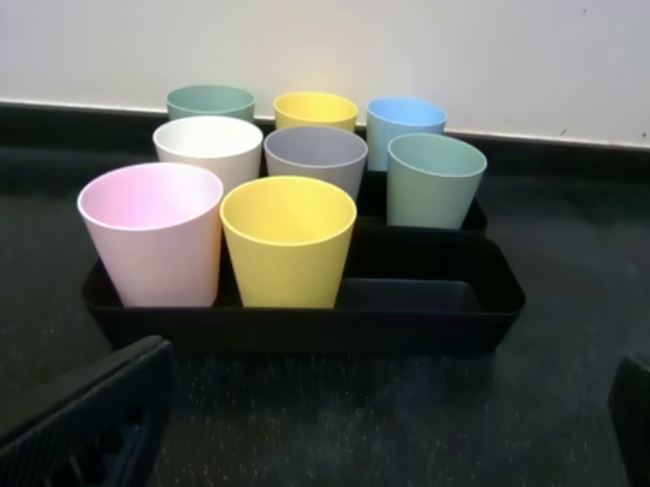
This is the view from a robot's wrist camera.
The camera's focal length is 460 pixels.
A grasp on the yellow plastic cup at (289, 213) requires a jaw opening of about 7 centimetres.
